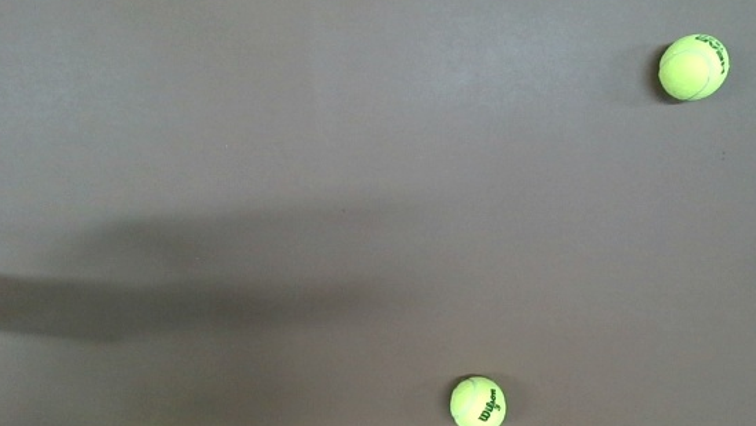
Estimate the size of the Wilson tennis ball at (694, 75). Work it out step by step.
Physical span ≈ 6.6 cm
Edge pixels: (694, 35), (694, 99)
Apparent span = 99 − 35 = 64 px
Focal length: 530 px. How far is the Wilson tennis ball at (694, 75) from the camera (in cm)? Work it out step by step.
Depth = focal length × physical span / apparent span = 530 × 6.6 / 64 = 54.7 cm
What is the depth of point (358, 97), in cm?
60.4
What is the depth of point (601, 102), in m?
0.605
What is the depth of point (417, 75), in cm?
59.8
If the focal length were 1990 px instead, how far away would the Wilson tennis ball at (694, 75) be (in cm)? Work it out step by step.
Depth = focal length × physical span / apparent span = 1990 × 6.6 / 64 = 205.2 cm
